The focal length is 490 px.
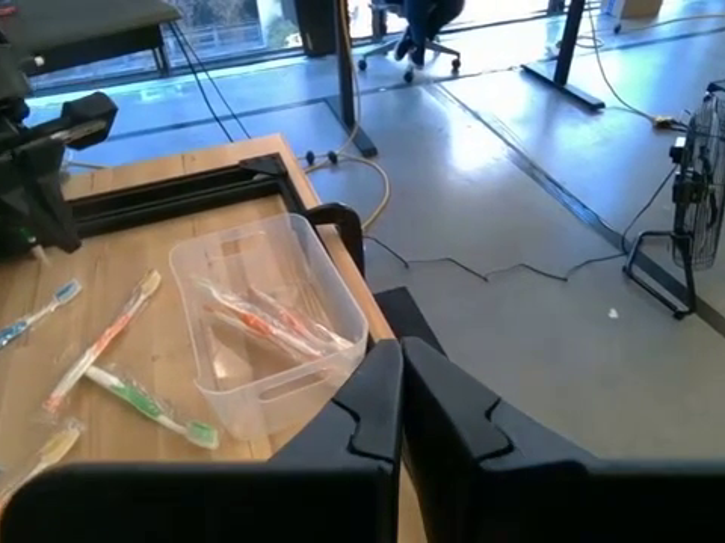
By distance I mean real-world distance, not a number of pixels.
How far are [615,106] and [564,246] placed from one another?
1.474m

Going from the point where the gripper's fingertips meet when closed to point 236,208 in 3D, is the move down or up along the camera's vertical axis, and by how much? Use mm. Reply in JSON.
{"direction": "up", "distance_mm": 103}

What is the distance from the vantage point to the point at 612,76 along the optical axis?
10.460 feet

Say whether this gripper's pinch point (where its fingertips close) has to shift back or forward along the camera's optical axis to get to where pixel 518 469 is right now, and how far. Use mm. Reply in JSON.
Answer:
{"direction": "back", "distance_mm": 59}

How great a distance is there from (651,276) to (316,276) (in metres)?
1.642

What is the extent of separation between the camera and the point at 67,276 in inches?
22.21

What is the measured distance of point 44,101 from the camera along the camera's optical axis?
10.398 ft

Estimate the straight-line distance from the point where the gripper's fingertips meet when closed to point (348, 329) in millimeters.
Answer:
322

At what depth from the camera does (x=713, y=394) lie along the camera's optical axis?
1.391 metres

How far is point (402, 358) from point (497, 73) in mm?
3637

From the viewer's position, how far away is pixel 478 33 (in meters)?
3.848

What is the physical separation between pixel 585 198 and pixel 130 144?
7.801ft

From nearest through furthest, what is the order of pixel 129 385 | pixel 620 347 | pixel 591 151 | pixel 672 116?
pixel 129 385, pixel 620 347, pixel 591 151, pixel 672 116

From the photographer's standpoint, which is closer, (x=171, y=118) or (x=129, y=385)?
(x=129, y=385)

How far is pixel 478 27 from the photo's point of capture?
3959 mm

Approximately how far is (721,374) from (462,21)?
11.422ft

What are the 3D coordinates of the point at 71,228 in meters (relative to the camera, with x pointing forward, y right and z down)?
(0.364, -0.219, -0.032)

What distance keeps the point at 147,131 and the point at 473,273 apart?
210.9 centimetres

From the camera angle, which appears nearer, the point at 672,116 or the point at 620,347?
the point at 620,347

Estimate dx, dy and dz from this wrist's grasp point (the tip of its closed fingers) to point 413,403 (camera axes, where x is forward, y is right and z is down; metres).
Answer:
(-0.023, -0.001, 0.005)

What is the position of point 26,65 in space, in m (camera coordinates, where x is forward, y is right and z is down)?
(0.321, -0.224, -0.137)

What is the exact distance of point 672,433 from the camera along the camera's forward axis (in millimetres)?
1304

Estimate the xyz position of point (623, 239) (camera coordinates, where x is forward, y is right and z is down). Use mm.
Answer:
(1932, 1031, -128)

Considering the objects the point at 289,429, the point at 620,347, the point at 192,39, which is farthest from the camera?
the point at 192,39

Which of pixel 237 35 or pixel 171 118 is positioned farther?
pixel 237 35

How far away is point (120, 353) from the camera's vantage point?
47.6cm

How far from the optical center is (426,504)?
82 millimetres
